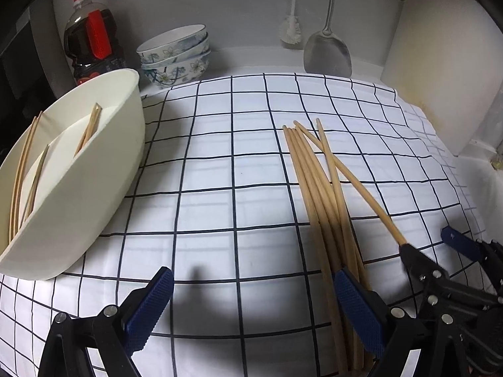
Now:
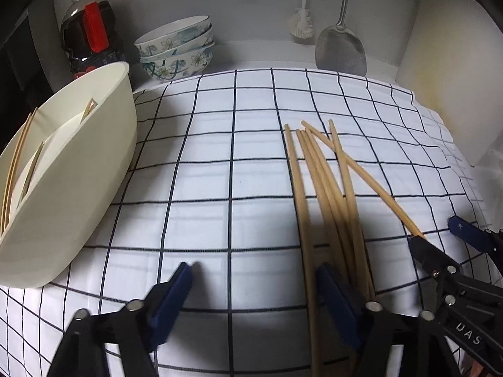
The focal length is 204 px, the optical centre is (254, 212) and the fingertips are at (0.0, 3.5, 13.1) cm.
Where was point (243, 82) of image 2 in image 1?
[239, 87]
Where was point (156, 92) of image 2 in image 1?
[159, 97]
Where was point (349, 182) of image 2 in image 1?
[335, 171]
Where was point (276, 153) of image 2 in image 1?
[271, 149]
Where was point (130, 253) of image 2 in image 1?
[145, 238]
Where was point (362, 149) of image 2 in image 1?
[347, 143]
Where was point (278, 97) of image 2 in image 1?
[270, 100]
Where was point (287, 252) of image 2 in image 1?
[284, 229]
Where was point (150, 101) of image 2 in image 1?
[154, 105]
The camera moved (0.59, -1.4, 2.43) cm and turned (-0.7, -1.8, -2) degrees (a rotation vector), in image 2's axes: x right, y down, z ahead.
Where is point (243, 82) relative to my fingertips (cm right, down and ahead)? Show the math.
Same point in image 1: (239, 87)
Lens distortion: too large to triangulate
Estimated depth ≈ 21.5 cm
Right of the camera ≈ -1.4 cm
Down from the camera ≈ -16.0 cm
Offset = (right, down, depth) − fingertips = (-1.4, -16.0, 21.5) − (0.0, 3.5, 13.1) = (-1.4, -19.5, 8.4) cm
Between the fingers? no
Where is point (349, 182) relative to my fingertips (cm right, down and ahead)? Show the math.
Same point in image 1: (335, 171)
Lens distortion: too large to triangulate
Estimated depth ≈ 15.4 cm
Right of the camera ≈ 7.8 cm
Down from the camera ≈ -2.5 cm
Offset = (right, down, depth) − fingertips = (7.8, -2.5, 15.4) − (0.0, 3.5, 13.1) = (7.8, -6.0, 2.3) cm
Between the fingers? no
